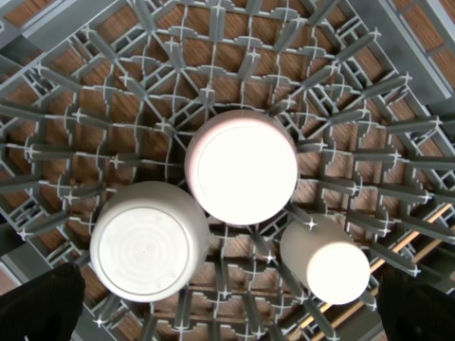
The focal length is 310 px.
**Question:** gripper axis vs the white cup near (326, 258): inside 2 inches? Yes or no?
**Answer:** no

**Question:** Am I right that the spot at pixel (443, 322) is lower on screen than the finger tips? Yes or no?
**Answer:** yes

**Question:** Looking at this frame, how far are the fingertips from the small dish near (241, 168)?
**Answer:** 7 inches

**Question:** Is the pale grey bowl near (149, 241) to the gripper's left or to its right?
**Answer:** left

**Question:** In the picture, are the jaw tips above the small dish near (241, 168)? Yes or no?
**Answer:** no

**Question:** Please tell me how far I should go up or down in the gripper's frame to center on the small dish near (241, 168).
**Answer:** down by 2 inches

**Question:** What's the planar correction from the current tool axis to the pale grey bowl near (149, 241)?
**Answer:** left by 3 inches, down by 4 inches

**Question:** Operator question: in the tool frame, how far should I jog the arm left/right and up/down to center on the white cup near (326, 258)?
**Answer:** right by 3 inches, down by 5 inches

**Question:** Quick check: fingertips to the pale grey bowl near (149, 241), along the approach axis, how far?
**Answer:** 6 inches

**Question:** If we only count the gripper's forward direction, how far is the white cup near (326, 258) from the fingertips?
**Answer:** 6 inches

